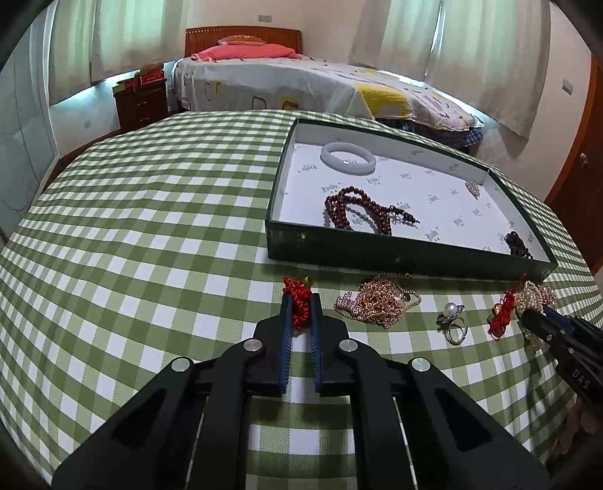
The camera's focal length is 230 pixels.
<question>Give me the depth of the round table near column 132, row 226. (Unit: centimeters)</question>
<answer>16.3</answer>
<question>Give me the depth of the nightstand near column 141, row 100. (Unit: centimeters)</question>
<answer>126.5</answer>
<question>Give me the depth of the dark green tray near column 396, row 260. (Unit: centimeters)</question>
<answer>14.9</answer>
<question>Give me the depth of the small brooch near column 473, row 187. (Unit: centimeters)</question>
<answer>27.6</answer>
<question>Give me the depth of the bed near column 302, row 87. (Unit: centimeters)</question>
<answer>54.5</answer>
